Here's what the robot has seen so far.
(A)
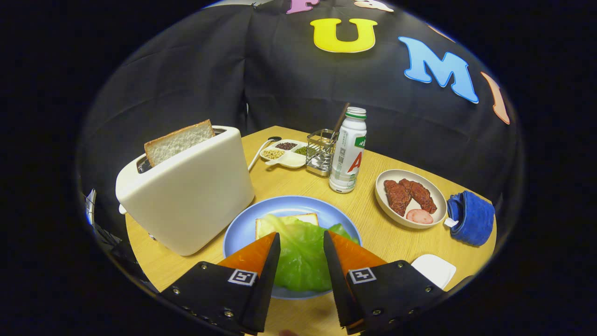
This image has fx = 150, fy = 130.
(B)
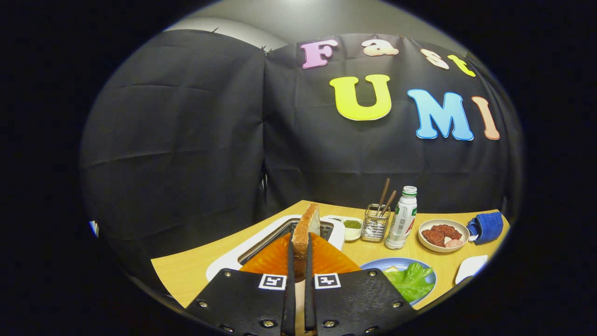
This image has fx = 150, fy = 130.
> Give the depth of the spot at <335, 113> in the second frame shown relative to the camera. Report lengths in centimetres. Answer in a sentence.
That's 70.0 cm.
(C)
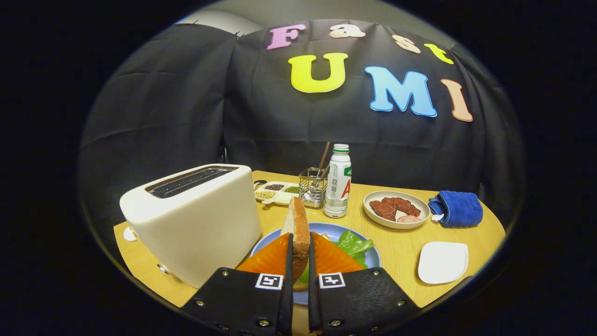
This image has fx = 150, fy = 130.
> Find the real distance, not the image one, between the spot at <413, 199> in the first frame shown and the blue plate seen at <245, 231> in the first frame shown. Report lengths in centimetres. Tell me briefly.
38.4 cm
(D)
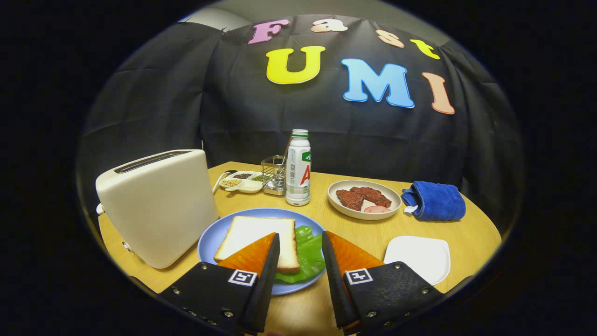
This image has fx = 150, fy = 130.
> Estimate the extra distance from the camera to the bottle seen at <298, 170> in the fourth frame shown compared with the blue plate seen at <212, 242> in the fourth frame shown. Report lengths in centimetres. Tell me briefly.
About 15.8 cm further away.
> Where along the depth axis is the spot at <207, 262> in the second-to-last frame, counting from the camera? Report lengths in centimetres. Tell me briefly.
Estimated at 13.4 cm.
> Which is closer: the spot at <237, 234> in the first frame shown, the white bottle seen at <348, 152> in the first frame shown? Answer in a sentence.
That would be the spot at <237, 234> in the first frame shown.
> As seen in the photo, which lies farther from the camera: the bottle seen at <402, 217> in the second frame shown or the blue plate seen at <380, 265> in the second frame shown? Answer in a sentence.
It's the bottle.
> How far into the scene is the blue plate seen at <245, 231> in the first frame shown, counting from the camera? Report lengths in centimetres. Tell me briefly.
22.9 cm.
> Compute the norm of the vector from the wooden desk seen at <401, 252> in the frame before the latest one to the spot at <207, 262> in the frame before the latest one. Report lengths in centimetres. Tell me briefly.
About 34.0 cm, straight-line.
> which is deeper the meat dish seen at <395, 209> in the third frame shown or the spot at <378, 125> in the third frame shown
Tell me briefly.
The spot at <378, 125> in the third frame shown.
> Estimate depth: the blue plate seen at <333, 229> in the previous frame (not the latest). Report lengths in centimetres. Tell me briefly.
Estimated at 29.5 cm.
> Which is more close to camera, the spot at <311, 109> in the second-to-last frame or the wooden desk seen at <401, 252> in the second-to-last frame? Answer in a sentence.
It's the wooden desk seen at <401, 252> in the second-to-last frame.
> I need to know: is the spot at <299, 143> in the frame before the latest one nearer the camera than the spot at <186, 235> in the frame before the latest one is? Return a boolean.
false
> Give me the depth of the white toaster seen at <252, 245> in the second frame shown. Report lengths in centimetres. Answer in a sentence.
The depth is 17.4 cm.
